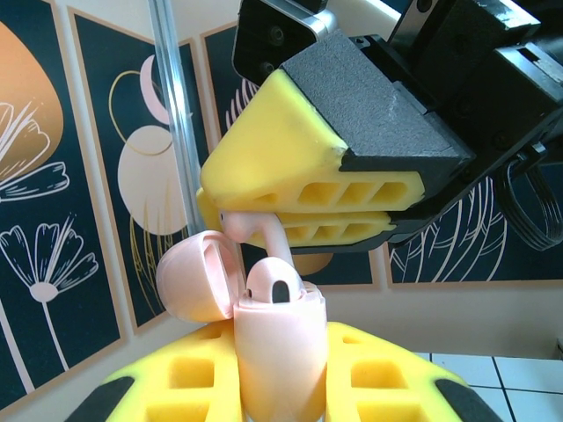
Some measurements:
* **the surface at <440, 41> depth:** 0.110 metres
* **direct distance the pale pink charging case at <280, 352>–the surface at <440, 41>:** 0.106 metres
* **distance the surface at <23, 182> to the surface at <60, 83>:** 0.193 metres
